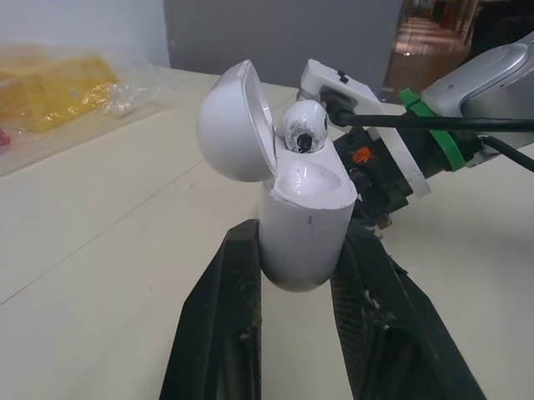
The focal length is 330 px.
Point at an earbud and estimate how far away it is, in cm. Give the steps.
Location: (304, 121)
Opposite edges: (282, 126), (327, 126)
Span in the image = 327 - 282 = 45 px
Actual span ≈ 1.1 cm
Distance = focal length * actual span / span in the image = 330 * 1.1 / 45 = 8.1 cm
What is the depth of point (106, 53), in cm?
49.8
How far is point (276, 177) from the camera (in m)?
0.071
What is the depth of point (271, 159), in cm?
7.1
